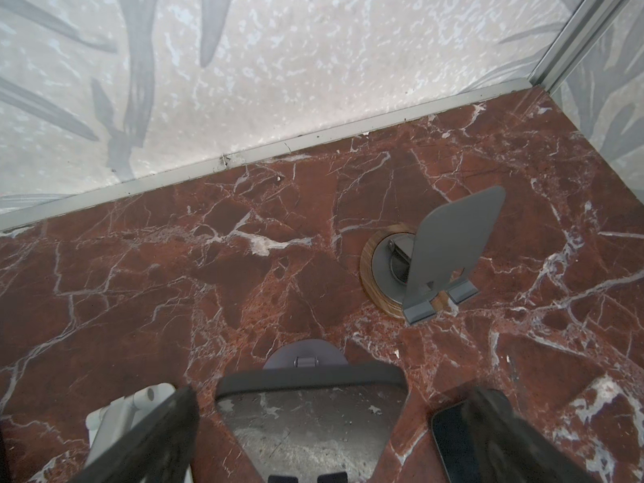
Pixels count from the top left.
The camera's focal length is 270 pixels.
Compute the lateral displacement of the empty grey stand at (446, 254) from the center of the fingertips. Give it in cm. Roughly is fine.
9 centimeters right
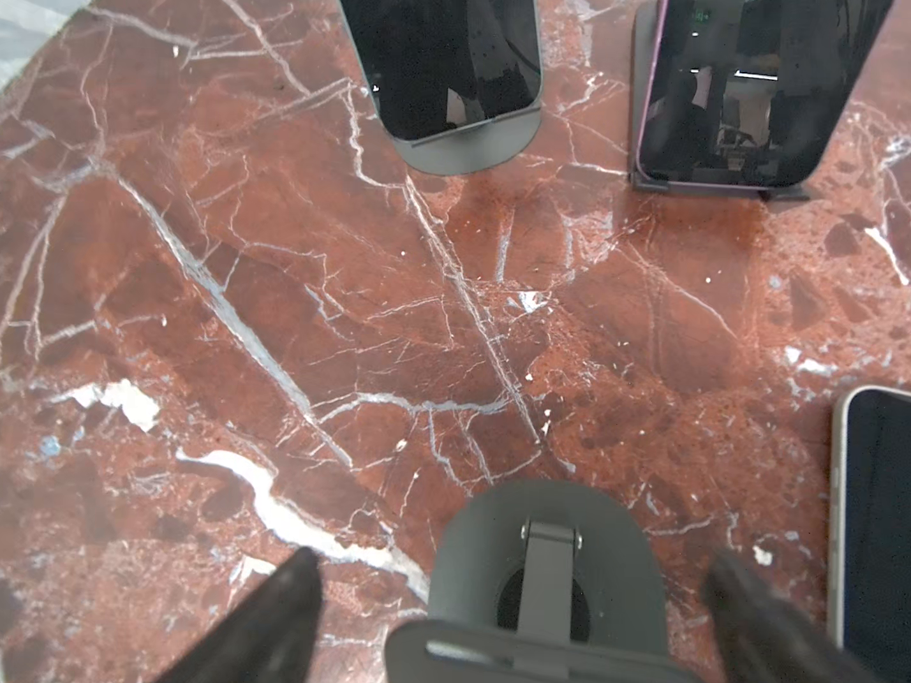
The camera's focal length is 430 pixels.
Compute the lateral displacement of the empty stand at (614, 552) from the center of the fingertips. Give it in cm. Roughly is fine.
4 centimeters right
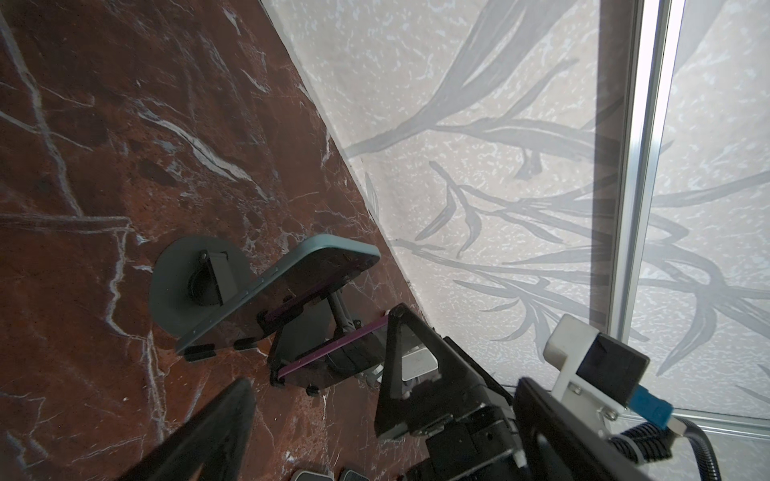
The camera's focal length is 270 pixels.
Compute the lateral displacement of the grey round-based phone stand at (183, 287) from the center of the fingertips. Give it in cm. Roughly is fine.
17 centimeters left
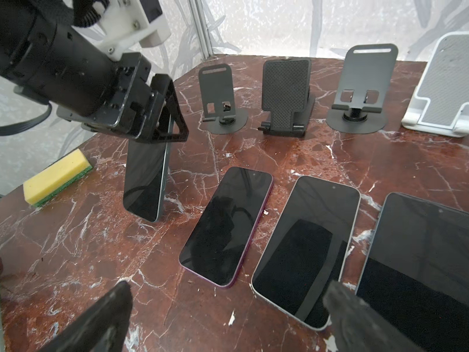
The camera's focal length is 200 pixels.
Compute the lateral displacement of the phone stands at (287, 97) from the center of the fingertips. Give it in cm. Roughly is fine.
10 centimeters right
